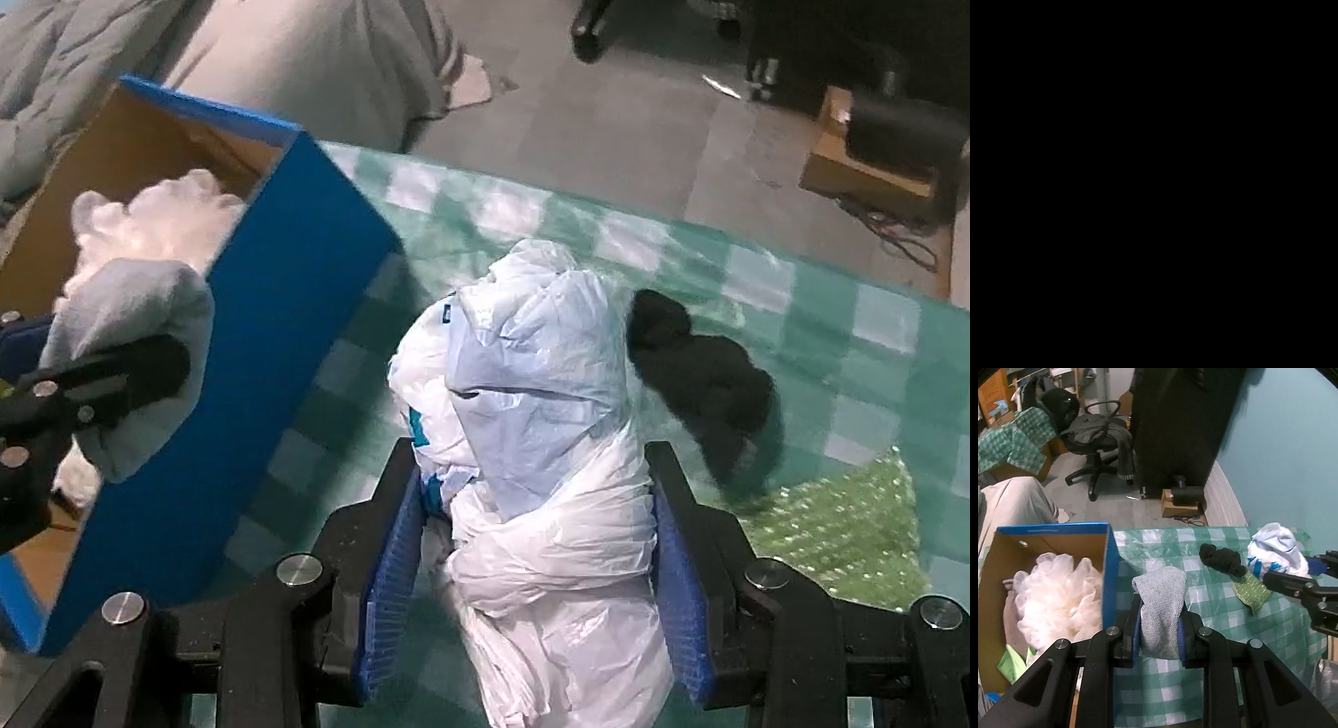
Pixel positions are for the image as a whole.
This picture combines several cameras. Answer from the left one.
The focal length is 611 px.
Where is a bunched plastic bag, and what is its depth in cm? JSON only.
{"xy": [548, 507], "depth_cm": 9.2}
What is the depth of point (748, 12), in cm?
93.3
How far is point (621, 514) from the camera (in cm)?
9.2
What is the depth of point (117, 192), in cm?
37.7
